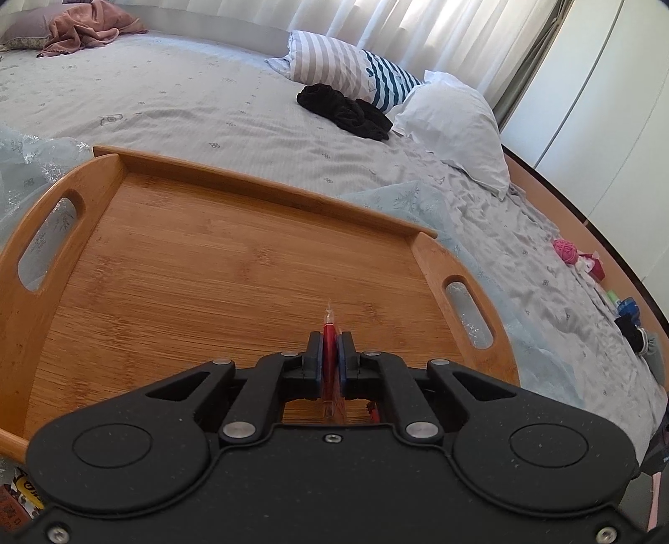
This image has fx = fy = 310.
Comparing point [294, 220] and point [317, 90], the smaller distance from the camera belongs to point [294, 220].
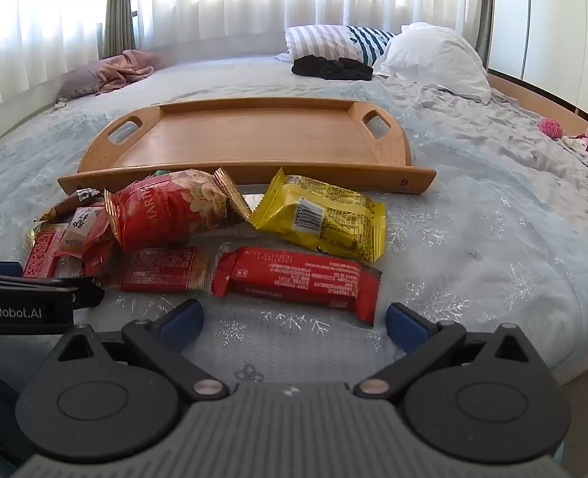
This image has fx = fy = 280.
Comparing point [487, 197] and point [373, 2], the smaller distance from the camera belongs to point [487, 197].
